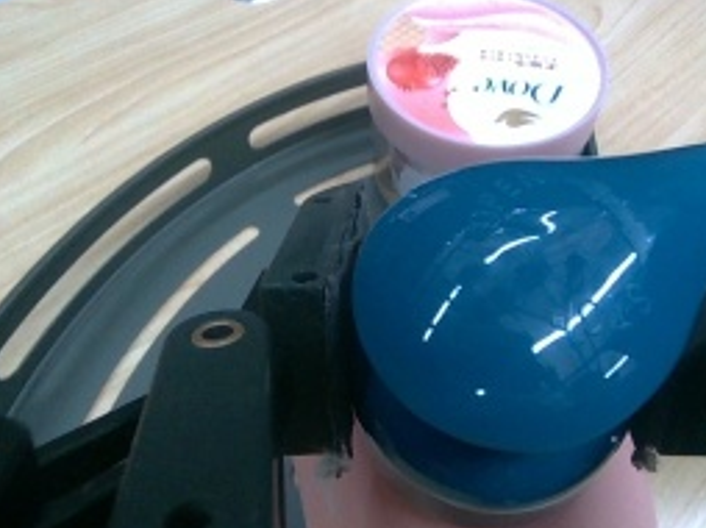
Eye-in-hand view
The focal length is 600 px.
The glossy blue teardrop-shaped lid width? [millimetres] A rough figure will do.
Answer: 45 mm
